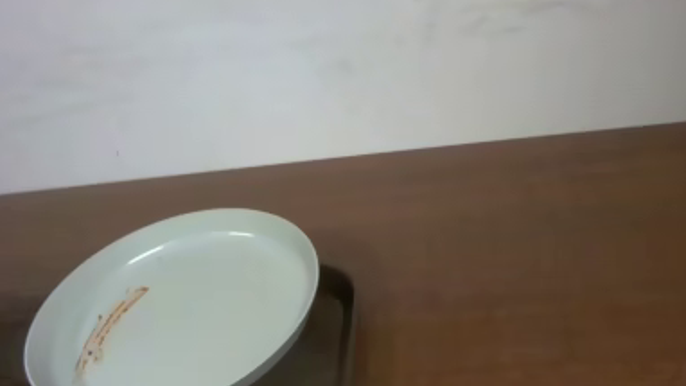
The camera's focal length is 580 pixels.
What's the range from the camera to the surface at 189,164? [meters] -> 0.66
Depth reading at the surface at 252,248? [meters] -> 0.45
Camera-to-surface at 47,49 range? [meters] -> 0.62
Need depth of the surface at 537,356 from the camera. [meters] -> 0.32
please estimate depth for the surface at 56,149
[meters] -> 0.67
